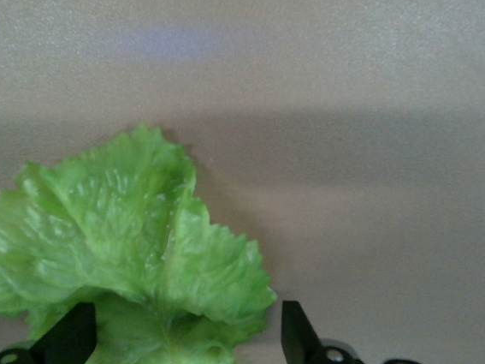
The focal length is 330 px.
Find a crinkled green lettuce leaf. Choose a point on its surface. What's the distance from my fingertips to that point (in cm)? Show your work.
Where the fingertips would meet: pixel (191, 309), depth ≈ 16.4 cm
Crinkled green lettuce leaf: pixel (117, 264), depth ≈ 12.7 cm
Ahead = object depth − fingertip depth = 12.7 − 16.4 = -3.7 cm
Right of the fingertips ≈ -2.6 cm
Down from the fingertips ≈ -3.1 cm
Straight-line distance = √(ahead² + right² + down²) = √((-3.7)² + (-2.6)² + (-3.1)²) = 5.5 cm
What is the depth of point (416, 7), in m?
0.120
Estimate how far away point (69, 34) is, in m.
0.120
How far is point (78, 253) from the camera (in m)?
0.126
